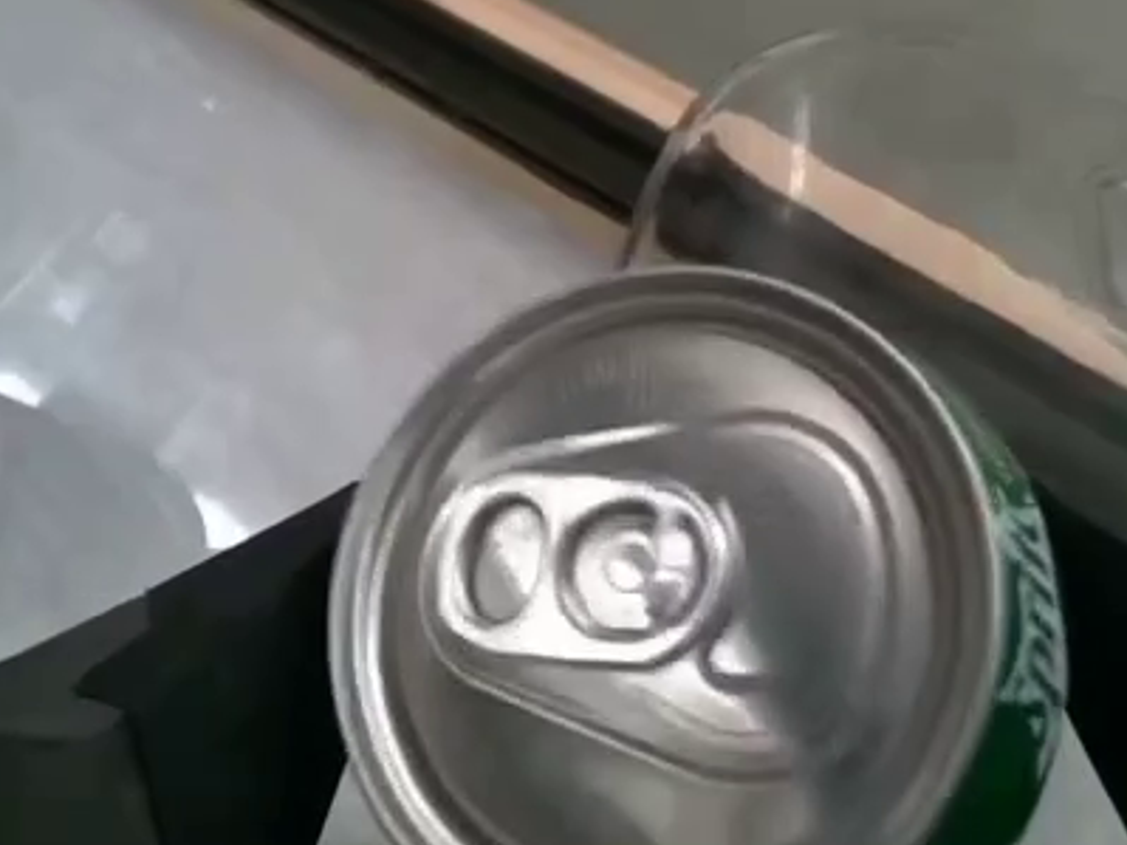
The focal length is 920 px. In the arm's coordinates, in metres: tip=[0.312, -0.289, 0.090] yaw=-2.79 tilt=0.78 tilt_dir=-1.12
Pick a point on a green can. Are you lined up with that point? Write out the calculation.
Green can: pixel (668, 597)
Where the gripper would land if it went straight down: (715, 512)
Gap right in the image ≈ -0.005 m
Gap up in the image ≈ -0.015 m
Image right, in the arm's axes = (cos(yaw), sin(yaw)) = (cos(-2.79), sin(-2.79)) = (-0.939, -0.344)
Image up, in the arm's axes = (-sin(yaw), cos(yaw)) = (0.344, -0.939)
Move = gap right · image right + gap up · image up = -0.005 · (-0.939, -0.344) + (-0.015) · (0.344, -0.939) = (0.000, 0.016) m
Goal = tip + move = (0.312, -0.289) + (0.000, 0.016) = (0.312, -0.273) m
Length of the move = √(0.000² + 0.016²) = 0.016 m
Lined up (within 0.02 m)? 0.016 < 0.02, so yes
